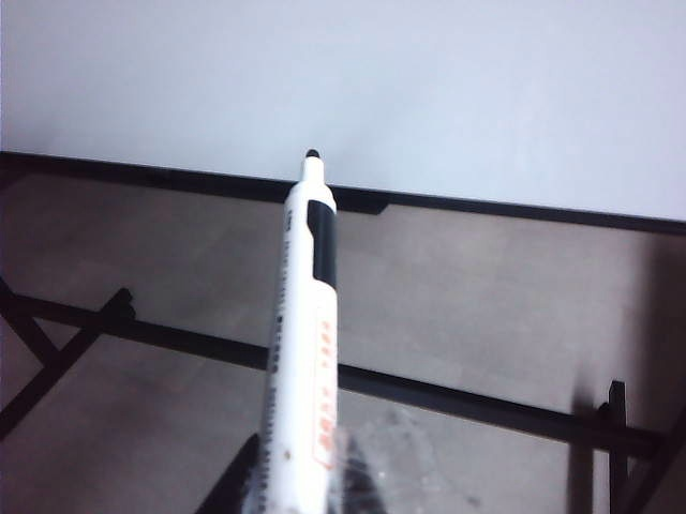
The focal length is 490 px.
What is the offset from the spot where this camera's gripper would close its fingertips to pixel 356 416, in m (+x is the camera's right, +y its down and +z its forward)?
(0.025, 0.322, 0.994)

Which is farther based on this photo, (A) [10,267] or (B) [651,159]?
(A) [10,267]

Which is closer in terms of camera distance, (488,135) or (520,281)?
(488,135)

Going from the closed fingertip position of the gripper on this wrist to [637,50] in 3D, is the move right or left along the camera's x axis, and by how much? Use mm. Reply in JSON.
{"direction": "right", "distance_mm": 213}

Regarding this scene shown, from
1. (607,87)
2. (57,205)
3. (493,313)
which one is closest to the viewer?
(607,87)

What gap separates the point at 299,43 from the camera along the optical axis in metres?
0.433

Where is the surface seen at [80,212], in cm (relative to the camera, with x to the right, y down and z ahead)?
(-109.7, -17.6, 200.5)

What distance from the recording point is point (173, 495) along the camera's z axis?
1013 mm

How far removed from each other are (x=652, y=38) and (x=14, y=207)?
2.428 meters

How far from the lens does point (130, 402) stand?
1.209 meters

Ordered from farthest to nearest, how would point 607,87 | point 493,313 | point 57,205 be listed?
point 57,205
point 493,313
point 607,87

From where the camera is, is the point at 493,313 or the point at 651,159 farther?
the point at 493,313

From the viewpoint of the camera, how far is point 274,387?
93 millimetres

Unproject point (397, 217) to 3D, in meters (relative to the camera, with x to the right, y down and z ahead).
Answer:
(0.167, -0.131, 1.695)

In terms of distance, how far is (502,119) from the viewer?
0.411 metres

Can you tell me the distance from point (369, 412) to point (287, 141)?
0.761m

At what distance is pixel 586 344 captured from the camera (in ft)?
3.920

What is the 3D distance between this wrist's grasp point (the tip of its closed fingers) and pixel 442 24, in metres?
0.367

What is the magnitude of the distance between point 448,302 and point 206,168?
93.3 centimetres

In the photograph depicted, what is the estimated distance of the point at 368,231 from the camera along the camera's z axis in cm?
165.6

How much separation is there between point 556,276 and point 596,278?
0.102 m

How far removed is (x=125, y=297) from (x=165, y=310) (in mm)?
127

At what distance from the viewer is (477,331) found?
4.157ft

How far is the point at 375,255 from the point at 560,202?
112.0 cm

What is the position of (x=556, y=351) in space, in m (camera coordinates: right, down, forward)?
(0.505, 0.234, 1.189)

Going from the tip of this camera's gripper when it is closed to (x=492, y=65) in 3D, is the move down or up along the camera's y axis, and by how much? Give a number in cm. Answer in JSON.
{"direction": "up", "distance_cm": 18.7}

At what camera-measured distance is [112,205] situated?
6.630 feet
